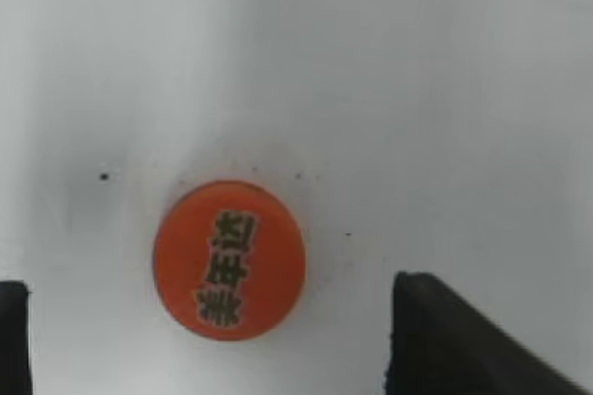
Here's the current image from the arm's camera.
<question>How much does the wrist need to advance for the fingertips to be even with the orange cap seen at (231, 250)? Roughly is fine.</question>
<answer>About 1 centimetre</answer>
